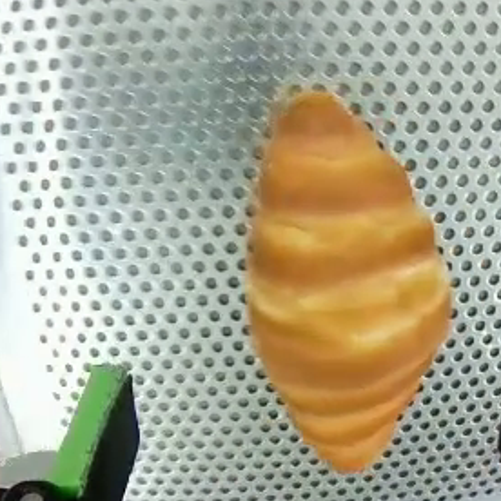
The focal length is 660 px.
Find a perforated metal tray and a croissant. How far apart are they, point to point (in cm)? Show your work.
Perforated metal tray: pixel (113, 6), depth ~ 20.1 cm
Croissant: pixel (347, 287), depth ~ 19.4 cm
Gap in the image plane ~ 11.7 cm
Depth gap = 20.1 - 19.4 = 0.7 cm
Total distance = sqrt(gap in the image plane**2 + depth gap**2) = sqrt(11.7**2 + 0.7**2) = 11.7 cm
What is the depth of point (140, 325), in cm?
23.9
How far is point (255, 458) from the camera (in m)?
0.266
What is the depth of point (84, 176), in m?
0.219
